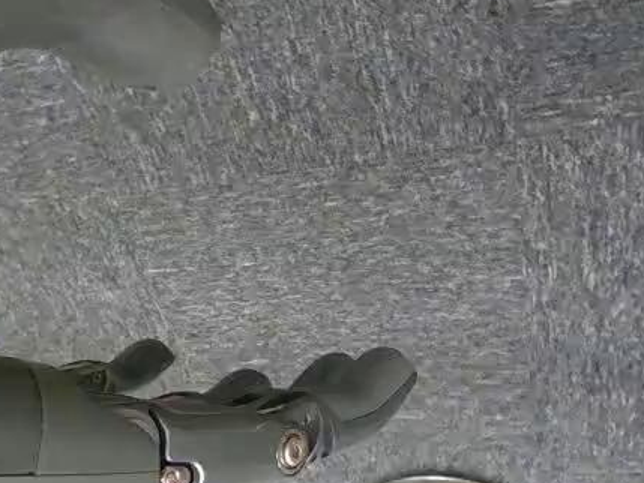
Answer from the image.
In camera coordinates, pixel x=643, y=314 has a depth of 77.2 cm.
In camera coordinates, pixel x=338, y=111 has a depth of 70.1 cm.
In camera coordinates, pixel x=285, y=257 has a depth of 82.1 cm.
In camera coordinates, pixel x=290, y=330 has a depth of 89.1 cm.
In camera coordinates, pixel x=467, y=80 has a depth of 66.0 cm.
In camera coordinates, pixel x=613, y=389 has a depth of 84.0 cm.
